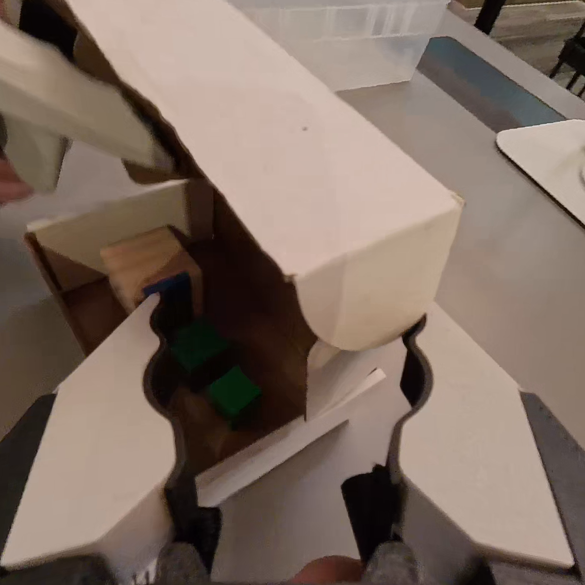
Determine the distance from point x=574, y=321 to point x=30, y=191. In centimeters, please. ~35.6 cm
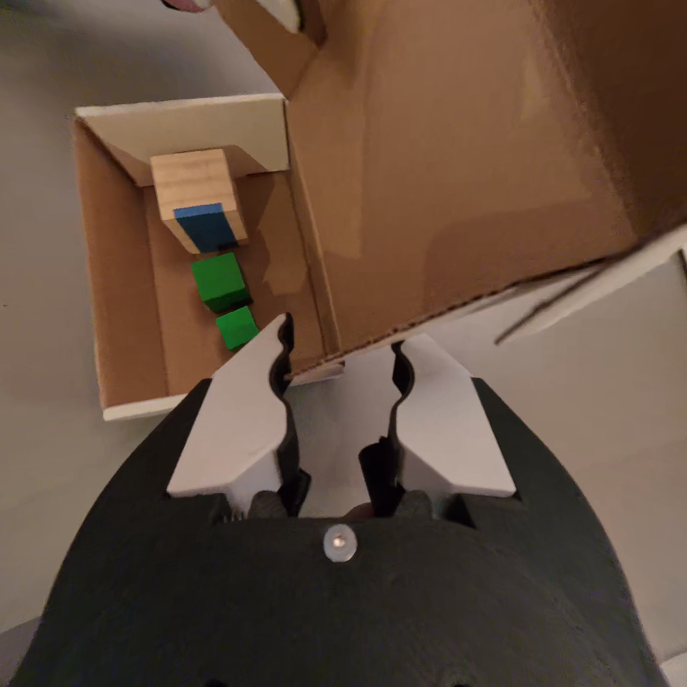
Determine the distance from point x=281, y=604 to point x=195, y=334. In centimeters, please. ~17.0 cm
